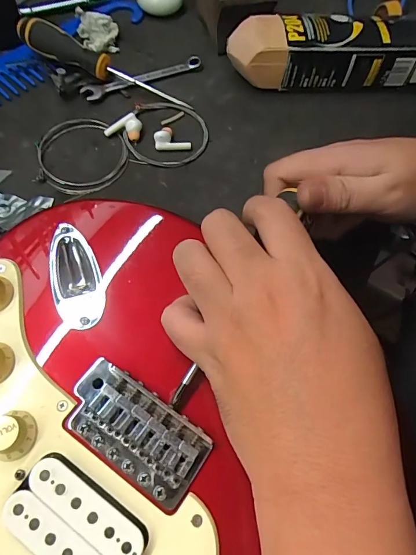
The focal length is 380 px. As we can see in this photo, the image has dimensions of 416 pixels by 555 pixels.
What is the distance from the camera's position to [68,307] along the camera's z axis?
9.56 inches

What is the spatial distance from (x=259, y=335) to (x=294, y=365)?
0.067ft

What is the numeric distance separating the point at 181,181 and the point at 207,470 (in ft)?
0.799

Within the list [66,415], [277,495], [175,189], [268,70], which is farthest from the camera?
[268,70]

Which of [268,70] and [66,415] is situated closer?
[66,415]

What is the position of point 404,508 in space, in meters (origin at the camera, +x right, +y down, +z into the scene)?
(0.081, 0.095, 0.157)

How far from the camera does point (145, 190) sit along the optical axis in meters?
0.347

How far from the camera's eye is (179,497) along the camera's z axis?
19.8 centimetres

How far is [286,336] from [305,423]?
1.48 inches

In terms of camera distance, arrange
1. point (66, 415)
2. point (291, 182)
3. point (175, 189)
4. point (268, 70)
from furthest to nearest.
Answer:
point (268, 70)
point (175, 189)
point (291, 182)
point (66, 415)

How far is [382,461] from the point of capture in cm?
16.1

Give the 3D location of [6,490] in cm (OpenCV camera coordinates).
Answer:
(-10.2, 10.8, 19.3)

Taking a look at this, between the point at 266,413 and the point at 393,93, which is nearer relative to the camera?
the point at 266,413

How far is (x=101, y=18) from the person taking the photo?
1.402 ft

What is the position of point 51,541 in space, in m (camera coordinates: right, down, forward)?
(-0.074, 0.124, 0.180)

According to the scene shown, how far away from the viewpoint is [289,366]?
6.72 inches

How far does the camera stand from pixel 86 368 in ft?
0.741

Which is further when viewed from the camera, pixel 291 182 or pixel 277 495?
pixel 291 182

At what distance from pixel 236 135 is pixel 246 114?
3.3cm

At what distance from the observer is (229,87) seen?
40.8 cm

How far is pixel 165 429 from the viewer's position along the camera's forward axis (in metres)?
0.205

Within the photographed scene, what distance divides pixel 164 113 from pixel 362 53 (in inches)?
8.07

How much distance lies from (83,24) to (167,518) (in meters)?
0.481
